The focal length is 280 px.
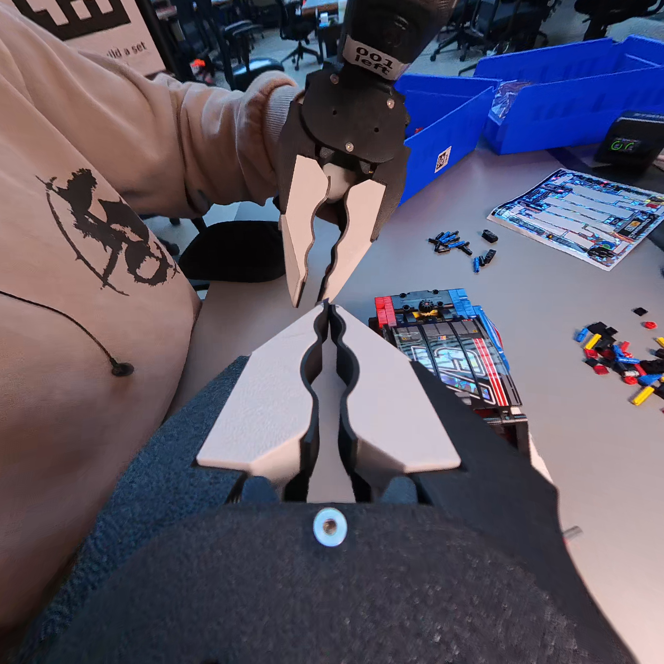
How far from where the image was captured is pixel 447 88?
0.53 m

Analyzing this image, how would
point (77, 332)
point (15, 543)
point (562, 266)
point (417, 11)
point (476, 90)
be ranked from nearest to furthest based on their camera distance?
point (417, 11) < point (15, 543) < point (77, 332) < point (562, 266) < point (476, 90)

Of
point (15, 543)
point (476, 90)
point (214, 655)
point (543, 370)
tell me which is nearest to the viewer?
point (214, 655)

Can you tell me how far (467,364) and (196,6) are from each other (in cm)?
538.2

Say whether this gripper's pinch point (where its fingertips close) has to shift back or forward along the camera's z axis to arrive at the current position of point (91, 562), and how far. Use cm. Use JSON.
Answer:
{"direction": "back", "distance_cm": 10.4}

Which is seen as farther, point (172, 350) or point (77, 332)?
point (172, 350)

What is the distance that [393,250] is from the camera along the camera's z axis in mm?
396

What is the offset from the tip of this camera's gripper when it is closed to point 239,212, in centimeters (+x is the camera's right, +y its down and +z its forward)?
(-17.0, -20.4, 35.7)

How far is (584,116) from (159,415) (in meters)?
0.77

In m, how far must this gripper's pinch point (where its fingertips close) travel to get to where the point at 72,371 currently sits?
0.22

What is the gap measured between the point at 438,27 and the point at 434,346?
0.580 feet

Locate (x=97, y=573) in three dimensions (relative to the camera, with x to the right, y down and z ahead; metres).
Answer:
(-0.040, 0.041, 0.047)

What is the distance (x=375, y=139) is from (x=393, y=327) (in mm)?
140

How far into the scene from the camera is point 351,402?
0.260 feet

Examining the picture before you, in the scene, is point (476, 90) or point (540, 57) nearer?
point (476, 90)

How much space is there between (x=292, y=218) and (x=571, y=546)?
0.959 feet

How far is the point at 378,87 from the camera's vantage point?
18.7 cm

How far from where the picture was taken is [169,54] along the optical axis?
0.56 metres

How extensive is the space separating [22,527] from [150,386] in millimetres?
119

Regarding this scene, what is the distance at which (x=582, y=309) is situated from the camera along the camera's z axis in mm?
299

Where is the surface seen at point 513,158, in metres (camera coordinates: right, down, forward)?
(0.331, -0.316, 0.508)

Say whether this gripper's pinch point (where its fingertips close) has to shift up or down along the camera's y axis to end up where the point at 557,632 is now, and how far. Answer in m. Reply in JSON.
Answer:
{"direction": "down", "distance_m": 0.056}

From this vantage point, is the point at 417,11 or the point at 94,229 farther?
the point at 94,229

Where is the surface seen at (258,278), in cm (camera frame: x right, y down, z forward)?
(-10.3, -7.4, 38.7)

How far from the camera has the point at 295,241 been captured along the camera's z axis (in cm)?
19.3

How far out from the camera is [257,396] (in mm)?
81

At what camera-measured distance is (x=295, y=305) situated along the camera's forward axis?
0.21m
